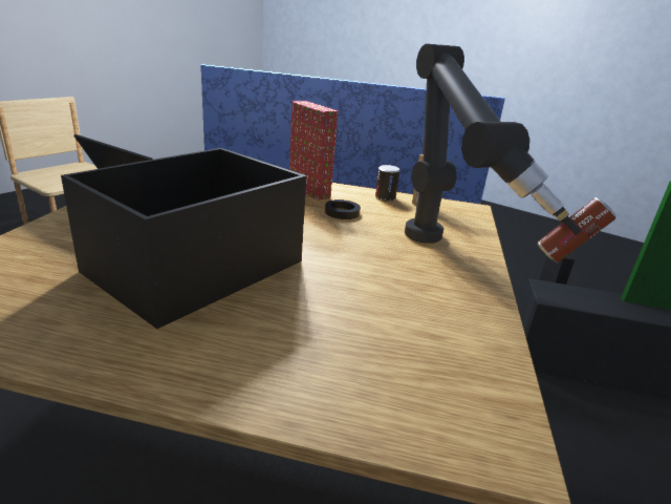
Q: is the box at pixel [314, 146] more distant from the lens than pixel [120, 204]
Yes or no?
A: Yes.
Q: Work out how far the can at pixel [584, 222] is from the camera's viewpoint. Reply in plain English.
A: From where the picture was taken, the can at pixel [584, 222] is about 0.839 m away.
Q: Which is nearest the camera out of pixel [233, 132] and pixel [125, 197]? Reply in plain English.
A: For pixel [233, 132] versus pixel [125, 197], closer to the camera is pixel [125, 197].
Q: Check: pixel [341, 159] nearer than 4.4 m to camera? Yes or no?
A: Yes.
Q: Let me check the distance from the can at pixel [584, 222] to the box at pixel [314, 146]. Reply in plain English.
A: The direct distance between the can at pixel [584, 222] and the box at pixel [314, 146] works out to 0.892 m.
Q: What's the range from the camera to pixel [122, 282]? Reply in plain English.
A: The photo places pixel [122, 282] at a depth of 0.890 m.
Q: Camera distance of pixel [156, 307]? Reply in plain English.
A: From the lens, pixel [156, 307] is about 0.838 m away.
